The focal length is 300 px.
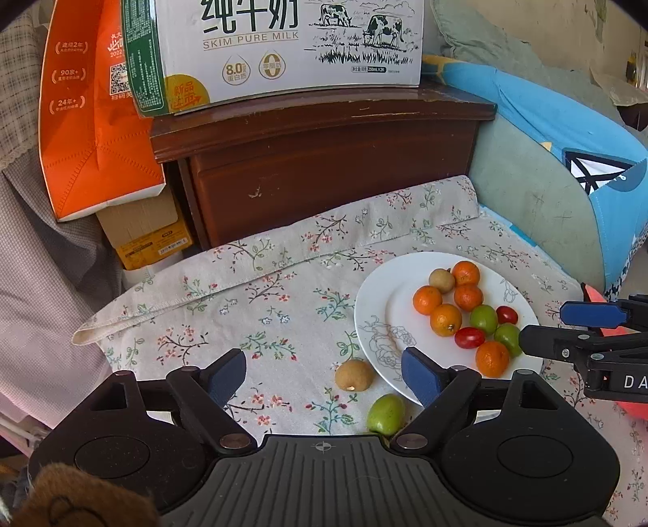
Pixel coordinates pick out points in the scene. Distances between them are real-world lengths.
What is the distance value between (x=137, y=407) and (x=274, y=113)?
10.75 inches

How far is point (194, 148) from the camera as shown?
0.246 metres

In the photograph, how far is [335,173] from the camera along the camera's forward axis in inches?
13.93

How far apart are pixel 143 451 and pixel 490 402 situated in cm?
9.8

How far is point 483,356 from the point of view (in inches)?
9.17

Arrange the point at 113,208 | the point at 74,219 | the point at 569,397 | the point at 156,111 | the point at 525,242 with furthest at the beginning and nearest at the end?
1. the point at 525,242
2. the point at 113,208
3. the point at 74,219
4. the point at 156,111
5. the point at 569,397

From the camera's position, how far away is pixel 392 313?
0.971 ft

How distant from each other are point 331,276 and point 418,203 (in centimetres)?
17.5

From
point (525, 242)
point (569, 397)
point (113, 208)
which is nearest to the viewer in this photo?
point (569, 397)

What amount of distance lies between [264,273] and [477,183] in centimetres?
41.2

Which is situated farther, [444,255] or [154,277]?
[444,255]

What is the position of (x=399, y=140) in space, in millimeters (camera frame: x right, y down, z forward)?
(99, -186, 362)

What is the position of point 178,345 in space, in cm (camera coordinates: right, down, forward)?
(-14.5, 6.5, 27.2)

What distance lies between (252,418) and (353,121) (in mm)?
312

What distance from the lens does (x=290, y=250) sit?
346mm

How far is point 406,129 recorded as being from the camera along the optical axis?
355 mm

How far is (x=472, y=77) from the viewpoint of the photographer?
1.296 feet

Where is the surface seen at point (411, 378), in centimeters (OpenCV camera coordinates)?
(4.0, 4.5, 13.0)

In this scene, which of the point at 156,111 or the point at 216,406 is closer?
the point at 216,406

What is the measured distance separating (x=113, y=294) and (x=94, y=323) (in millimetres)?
208

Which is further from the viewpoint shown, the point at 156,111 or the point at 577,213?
the point at 577,213

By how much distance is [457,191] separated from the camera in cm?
42.9

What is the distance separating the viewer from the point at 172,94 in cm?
24.4
